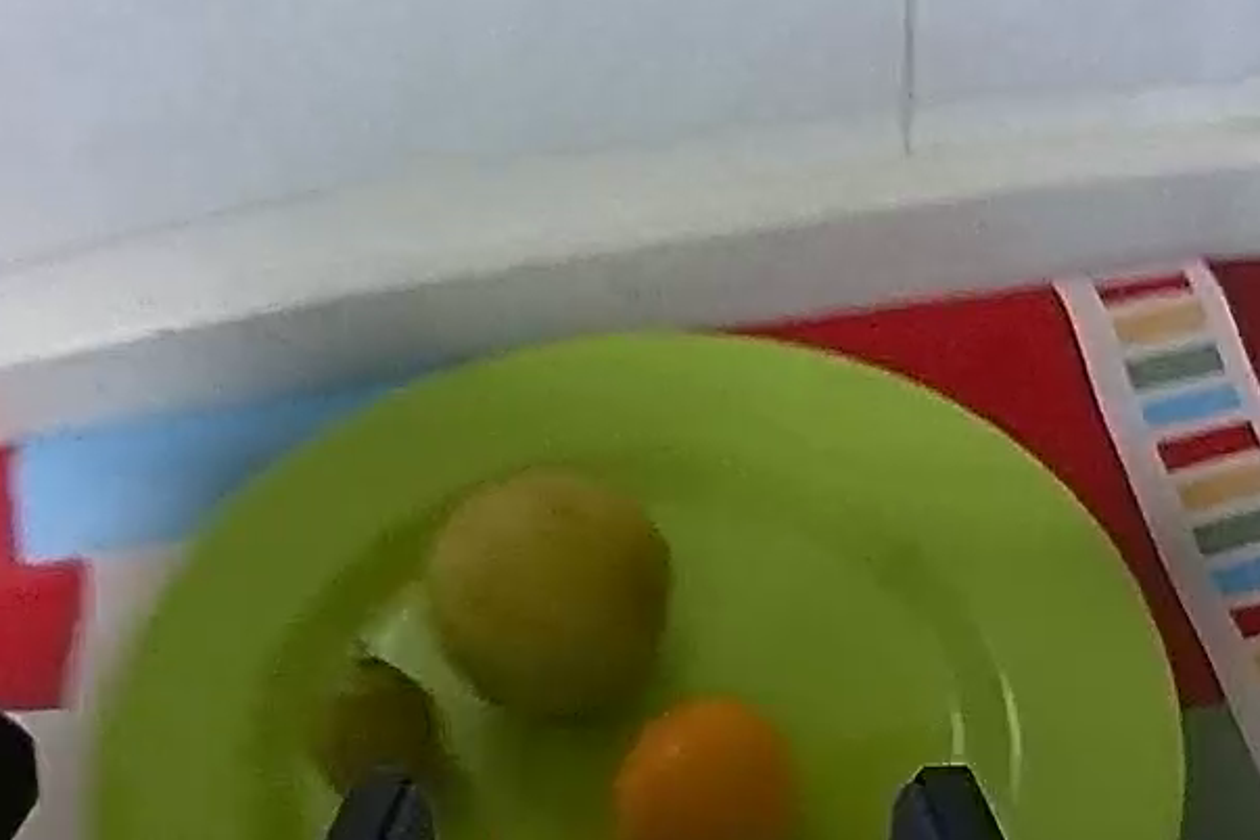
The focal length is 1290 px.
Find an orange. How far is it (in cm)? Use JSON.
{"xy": [705, 774], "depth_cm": 22.1}
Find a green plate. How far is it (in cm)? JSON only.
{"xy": [891, 577], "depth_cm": 27.8}
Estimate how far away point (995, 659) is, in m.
0.25
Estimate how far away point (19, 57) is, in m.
0.27
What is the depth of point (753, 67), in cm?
30.8
